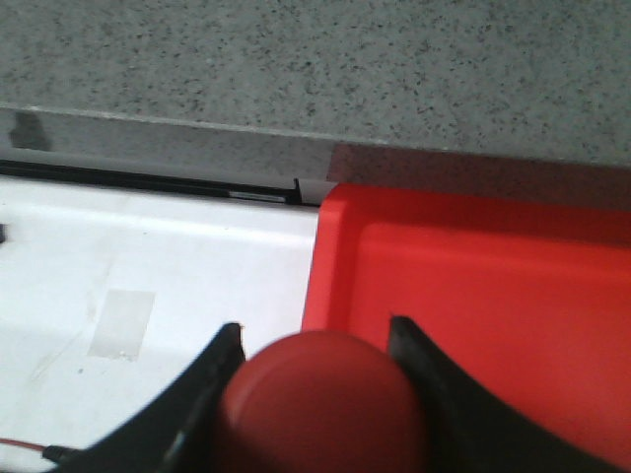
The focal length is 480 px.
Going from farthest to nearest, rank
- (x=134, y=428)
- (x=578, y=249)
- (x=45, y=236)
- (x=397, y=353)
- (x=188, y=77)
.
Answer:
(x=45, y=236) > (x=578, y=249) > (x=188, y=77) > (x=397, y=353) > (x=134, y=428)

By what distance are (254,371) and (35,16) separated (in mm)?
287

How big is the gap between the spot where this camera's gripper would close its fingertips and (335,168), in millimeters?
148

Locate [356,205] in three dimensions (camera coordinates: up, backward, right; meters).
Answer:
(0.012, -0.293, 0.027)

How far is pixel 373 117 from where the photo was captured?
0.233 meters

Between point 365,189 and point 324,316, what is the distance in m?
0.080

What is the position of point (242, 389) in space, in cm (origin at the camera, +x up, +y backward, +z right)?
(-2.9, -8.5, -1.2)

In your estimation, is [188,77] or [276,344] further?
[188,77]

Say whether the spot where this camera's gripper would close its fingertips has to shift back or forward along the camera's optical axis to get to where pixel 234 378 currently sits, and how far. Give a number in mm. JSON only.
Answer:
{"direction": "back", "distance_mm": 27}

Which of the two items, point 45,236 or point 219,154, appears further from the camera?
point 45,236

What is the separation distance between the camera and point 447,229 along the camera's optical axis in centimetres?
29.8

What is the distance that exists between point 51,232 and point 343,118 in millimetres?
218

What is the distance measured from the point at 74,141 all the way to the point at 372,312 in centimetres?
19.4

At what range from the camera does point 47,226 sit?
33.0 cm

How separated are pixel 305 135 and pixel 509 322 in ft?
0.516

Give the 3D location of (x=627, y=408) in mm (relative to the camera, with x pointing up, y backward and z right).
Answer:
(-95, -252, 163)

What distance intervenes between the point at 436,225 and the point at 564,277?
7.8 cm

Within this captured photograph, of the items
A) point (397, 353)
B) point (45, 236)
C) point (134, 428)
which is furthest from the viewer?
point (45, 236)

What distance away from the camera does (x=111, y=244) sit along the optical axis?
12.57 inches

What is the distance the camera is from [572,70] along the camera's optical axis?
0.237m

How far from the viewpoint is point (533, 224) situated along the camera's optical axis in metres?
0.284

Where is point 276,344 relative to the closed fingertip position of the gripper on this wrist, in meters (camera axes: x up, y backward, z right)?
(0.010, 0.026, -0.010)

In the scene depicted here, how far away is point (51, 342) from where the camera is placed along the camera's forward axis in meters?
0.290

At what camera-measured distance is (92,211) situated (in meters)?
0.333

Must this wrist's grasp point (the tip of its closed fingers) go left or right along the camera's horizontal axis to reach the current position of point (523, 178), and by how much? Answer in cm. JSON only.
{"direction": "right", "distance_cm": 9.7}

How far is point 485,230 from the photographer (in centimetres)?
29.6

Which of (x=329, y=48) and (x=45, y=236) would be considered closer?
(x=329, y=48)
